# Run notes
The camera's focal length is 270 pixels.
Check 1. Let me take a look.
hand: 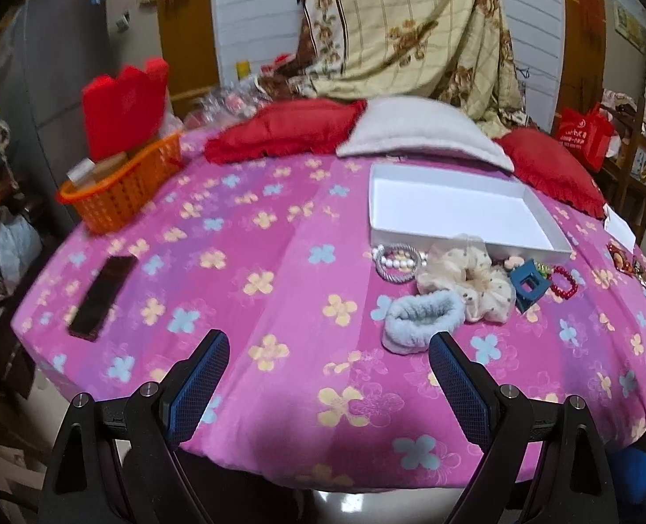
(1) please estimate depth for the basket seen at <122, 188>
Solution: 38.7 centimetres
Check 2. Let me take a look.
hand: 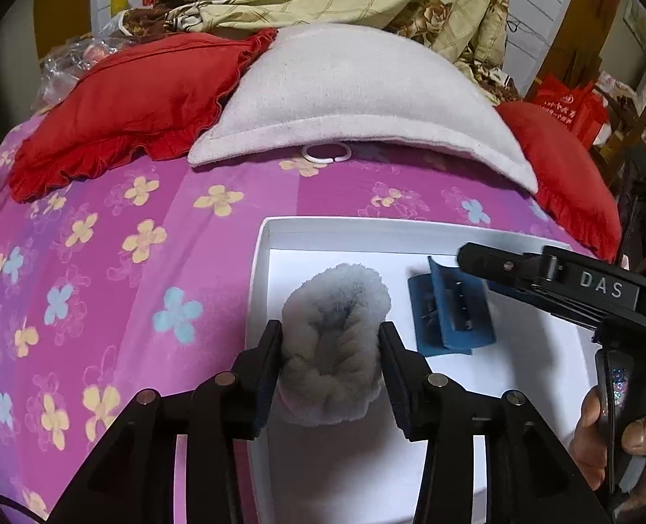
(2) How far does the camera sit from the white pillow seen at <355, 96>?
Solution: 22.0 centimetres
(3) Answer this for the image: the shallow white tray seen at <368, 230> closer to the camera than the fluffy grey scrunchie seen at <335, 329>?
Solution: No
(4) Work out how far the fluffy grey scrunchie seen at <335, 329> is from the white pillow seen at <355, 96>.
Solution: 21.3 centimetres
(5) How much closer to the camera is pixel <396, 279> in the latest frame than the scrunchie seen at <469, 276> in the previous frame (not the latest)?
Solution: 8.6 centimetres
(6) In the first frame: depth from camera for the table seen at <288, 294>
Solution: 30.7 centimetres
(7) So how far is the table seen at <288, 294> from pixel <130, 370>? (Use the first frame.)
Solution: 21.2 centimetres
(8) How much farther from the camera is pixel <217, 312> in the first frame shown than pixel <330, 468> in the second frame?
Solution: 16.7 centimetres
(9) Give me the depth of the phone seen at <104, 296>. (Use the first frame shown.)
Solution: 30.1 centimetres
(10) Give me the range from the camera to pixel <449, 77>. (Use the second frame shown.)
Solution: 24.3 centimetres
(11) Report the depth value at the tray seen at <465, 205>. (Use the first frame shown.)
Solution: 42.4 centimetres
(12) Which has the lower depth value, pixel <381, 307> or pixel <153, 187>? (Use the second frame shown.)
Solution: Pixel <381, 307>
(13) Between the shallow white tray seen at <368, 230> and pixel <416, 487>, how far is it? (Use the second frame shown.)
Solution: 17.9 centimetres
